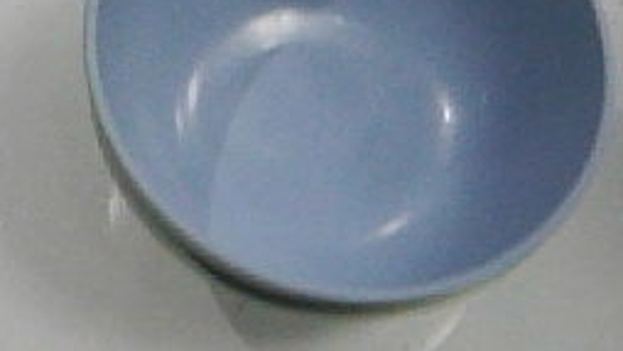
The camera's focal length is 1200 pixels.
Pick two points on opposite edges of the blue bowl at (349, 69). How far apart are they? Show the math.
True span ≈ 13.2 cm
Edge pixels: (87, 62), (604, 62)
Span in pixels = 604 - 87 = 517 px
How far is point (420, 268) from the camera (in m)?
0.322
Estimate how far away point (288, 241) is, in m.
0.337
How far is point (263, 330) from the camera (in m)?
0.352
